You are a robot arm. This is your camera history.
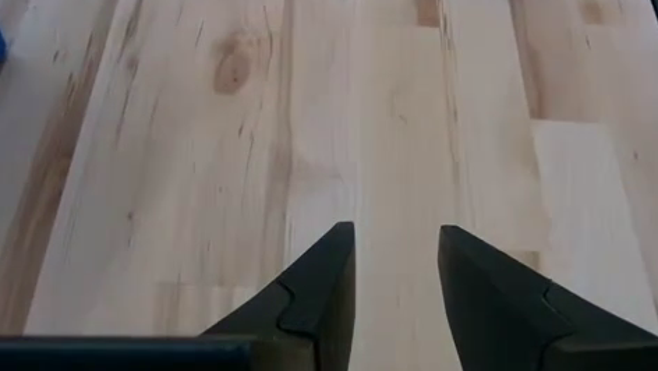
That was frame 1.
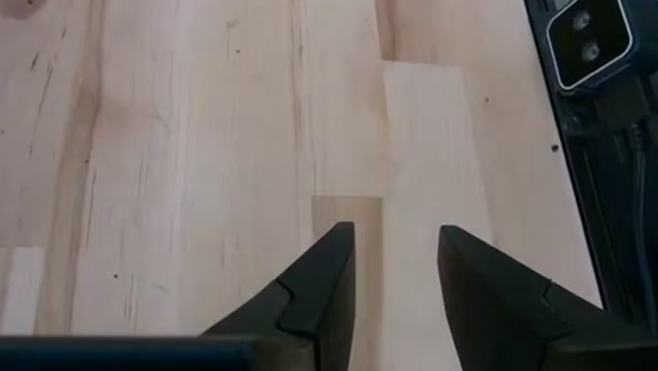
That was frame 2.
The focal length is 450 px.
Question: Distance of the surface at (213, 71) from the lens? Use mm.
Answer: By my estimate, the surface at (213, 71) is 197 millimeters from the camera.

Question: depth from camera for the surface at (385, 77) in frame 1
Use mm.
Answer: In camera coordinates, the surface at (385, 77) in frame 1 has a depth of 233 millimeters.

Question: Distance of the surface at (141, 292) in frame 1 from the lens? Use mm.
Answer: The depth of the surface at (141, 292) in frame 1 is 187 millimeters.

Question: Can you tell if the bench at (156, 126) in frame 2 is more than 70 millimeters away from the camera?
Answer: yes

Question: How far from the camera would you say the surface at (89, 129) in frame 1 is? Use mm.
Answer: The estimated depth of the surface at (89, 129) in frame 1 from the camera is 214 millimeters.

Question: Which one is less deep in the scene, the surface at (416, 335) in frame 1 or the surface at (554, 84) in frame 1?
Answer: From the camera's viewpoint, the closer of the surface at (416, 335) in frame 1 and the surface at (554, 84) in frame 1 is the surface at (416, 335) in frame 1.

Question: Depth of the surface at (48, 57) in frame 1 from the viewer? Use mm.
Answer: The distance from the camera to the surface at (48, 57) in frame 1 is 228 millimeters.

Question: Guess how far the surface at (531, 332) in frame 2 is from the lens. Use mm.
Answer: The surface at (531, 332) in frame 2 is at a depth of 60 millimeters.

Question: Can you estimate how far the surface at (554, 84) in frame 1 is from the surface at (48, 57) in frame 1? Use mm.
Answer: Going straight from the surface at (48, 57) in frame 1 to the surface at (554, 84) in frame 1 covers 262 millimeters.

